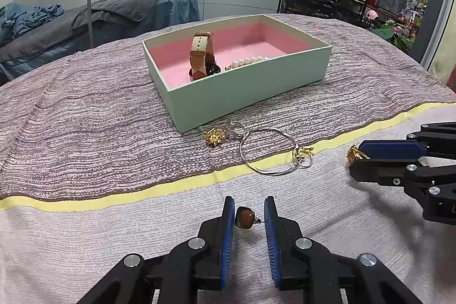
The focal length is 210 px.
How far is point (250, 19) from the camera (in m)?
0.30
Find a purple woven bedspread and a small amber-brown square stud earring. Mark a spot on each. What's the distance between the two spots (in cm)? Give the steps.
Purple woven bedspread: pixel (74, 132), depth ≈ 17.6 cm
Small amber-brown square stud earring: pixel (244, 217), depth ≈ 12.1 cm
Offset across the image ≈ 19.6 cm
Depth offset = 17.6 - 12.1 = 5.5 cm
Total distance = √(offset across the image² + depth offset²) = √(19.6² + 5.5²) = 20.4 cm
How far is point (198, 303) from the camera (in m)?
0.09
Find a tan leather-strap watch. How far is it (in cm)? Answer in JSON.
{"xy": [201, 56], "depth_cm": 21.0}
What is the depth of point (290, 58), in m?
0.20
